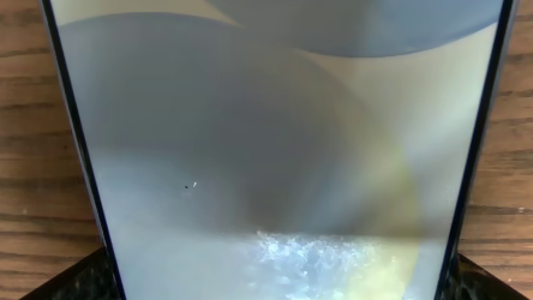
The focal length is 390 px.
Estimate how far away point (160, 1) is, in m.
0.063
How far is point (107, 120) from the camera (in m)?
0.072
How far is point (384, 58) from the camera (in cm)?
6.5
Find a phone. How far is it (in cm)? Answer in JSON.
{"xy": [274, 133], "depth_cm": 7.1}
